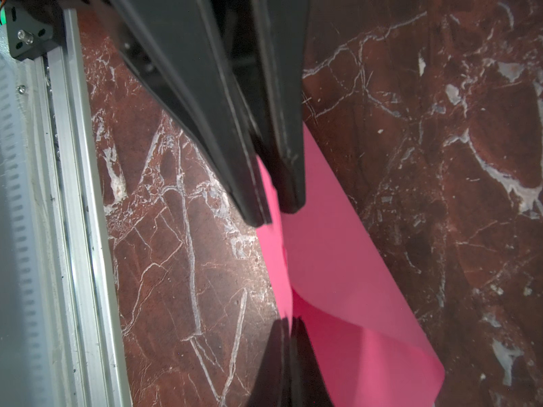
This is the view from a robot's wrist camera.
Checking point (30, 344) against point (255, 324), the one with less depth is point (255, 324).
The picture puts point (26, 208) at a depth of 27 cm.
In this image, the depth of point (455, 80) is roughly 14 cm.
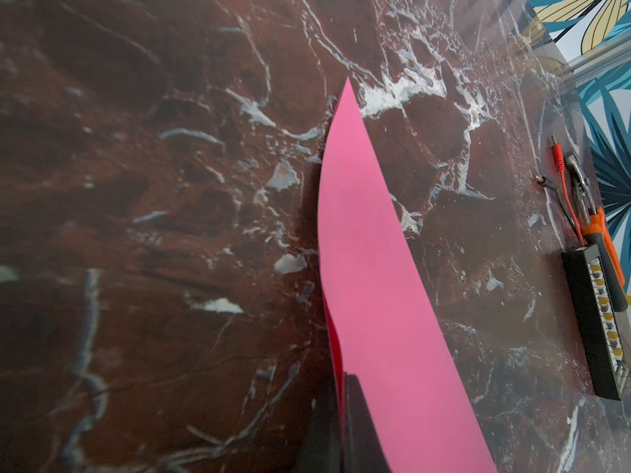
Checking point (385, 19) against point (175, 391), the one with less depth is point (175, 391).
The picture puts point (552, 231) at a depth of 26 cm.
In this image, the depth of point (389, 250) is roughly 13 cm.
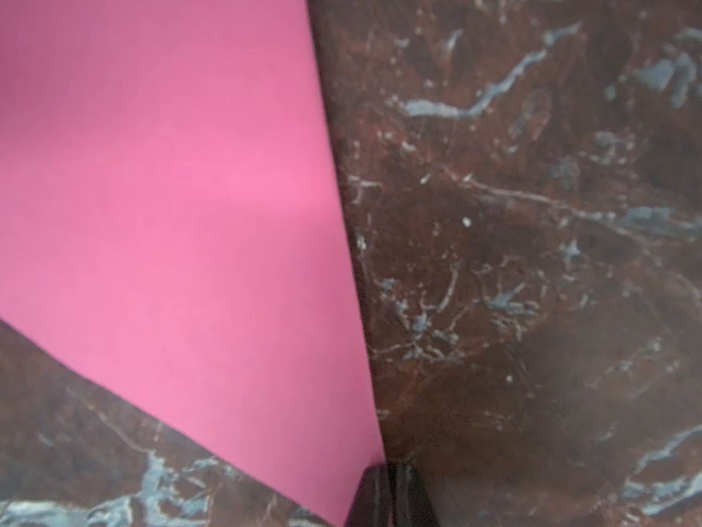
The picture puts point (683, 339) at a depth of 8 cm.
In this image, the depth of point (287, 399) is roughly 9 cm.
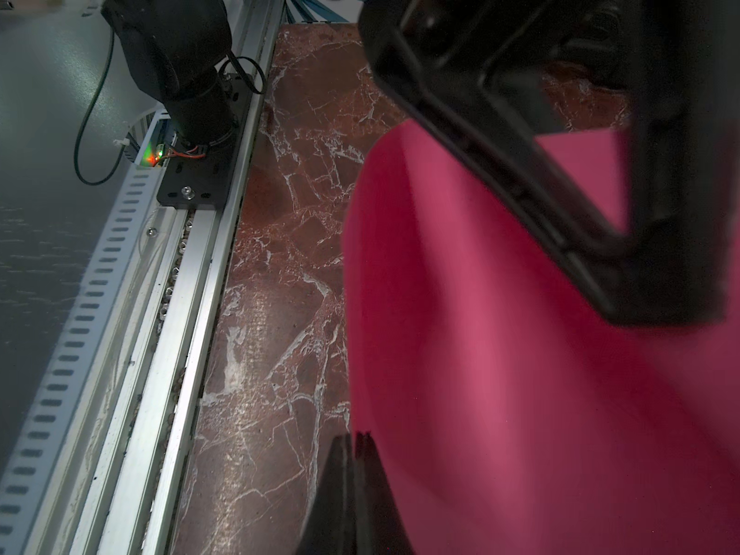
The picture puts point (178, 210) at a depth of 32 cm.
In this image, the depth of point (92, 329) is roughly 26 cm.
